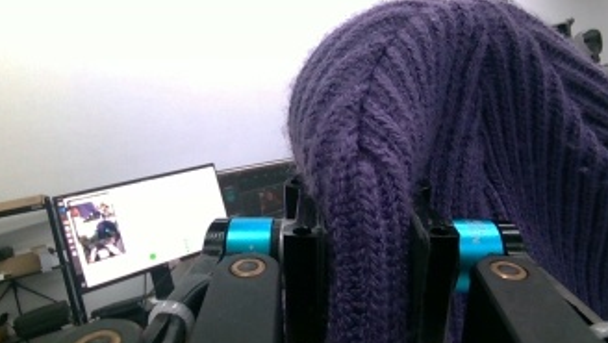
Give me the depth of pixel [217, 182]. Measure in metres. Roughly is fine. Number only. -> 1.8
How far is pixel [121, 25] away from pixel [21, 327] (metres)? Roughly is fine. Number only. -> 2.1
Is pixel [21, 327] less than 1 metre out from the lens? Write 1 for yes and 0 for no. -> 0
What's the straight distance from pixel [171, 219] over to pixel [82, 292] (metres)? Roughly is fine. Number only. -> 0.4
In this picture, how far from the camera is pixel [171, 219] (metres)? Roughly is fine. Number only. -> 1.6
